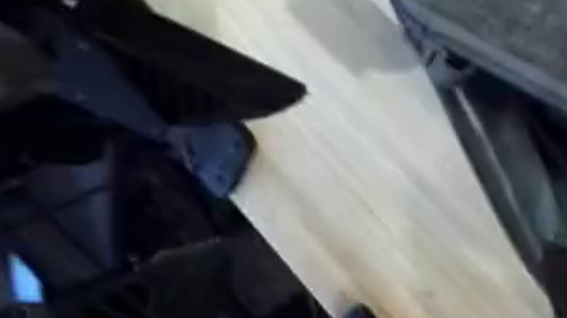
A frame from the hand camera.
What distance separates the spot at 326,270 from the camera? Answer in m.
0.480 m
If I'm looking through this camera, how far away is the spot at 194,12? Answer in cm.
48.4 cm
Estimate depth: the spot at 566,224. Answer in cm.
23.8 cm
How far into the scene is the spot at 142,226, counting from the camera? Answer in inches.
72.9 in
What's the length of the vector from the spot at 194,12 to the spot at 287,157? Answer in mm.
115 mm
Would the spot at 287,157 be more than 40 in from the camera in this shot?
no
